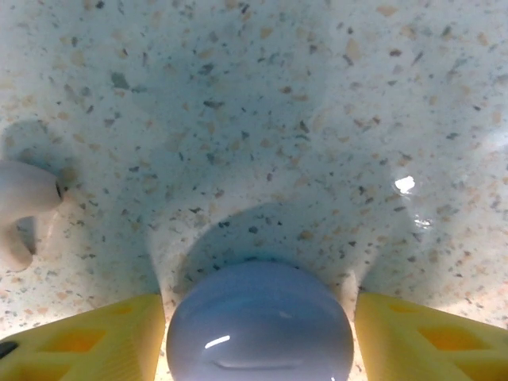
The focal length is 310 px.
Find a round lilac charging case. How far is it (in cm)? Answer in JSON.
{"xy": [259, 325], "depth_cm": 6.9}
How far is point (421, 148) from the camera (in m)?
0.073
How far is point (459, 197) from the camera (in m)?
0.078
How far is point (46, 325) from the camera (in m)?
0.071
